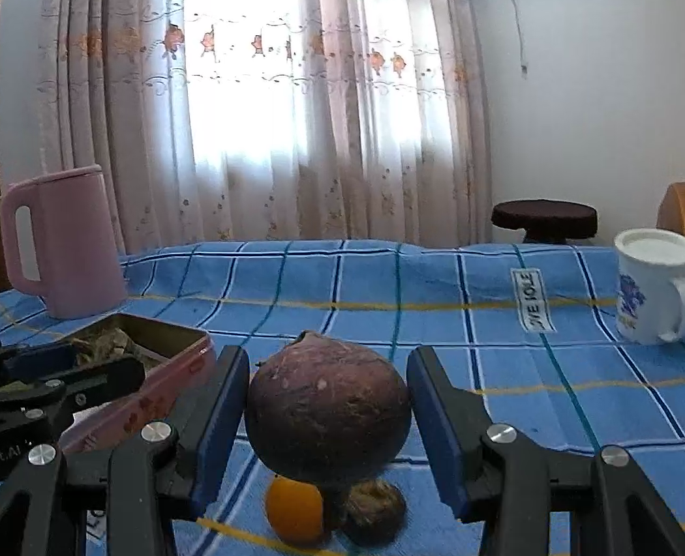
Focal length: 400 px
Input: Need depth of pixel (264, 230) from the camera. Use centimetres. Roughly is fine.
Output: About 142 cm.
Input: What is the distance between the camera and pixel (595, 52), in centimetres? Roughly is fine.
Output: Pixel (595, 52) sits about 174 cm away.
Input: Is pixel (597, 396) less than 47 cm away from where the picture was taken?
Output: yes
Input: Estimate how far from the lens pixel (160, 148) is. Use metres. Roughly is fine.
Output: The camera is 1.10 m from pixel (160, 148).
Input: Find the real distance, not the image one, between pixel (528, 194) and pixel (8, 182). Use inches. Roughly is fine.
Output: It comes to 104 in.
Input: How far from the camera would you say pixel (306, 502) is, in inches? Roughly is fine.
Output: Depth: 7 in.
